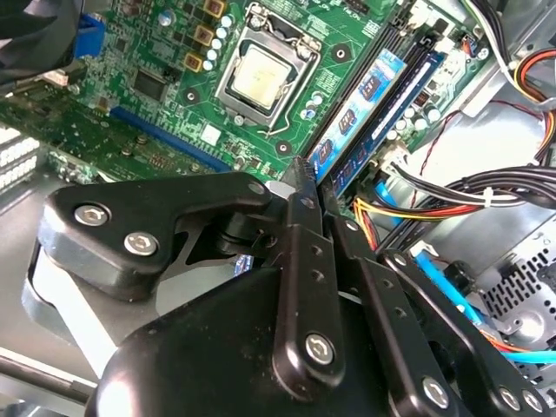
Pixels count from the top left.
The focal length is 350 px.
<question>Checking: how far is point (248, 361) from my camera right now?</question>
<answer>64 mm</answer>
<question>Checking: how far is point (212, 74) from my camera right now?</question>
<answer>232 mm</answer>
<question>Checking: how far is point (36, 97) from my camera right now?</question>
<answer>216 mm</answer>
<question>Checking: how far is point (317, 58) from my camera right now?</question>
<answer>217 mm</answer>
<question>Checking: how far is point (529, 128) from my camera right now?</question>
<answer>243 mm</answer>
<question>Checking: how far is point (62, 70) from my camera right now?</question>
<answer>218 mm</answer>
